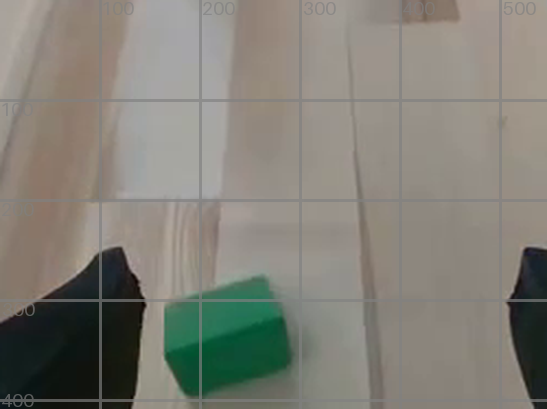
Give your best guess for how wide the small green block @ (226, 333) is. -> 3.1 centimetres.
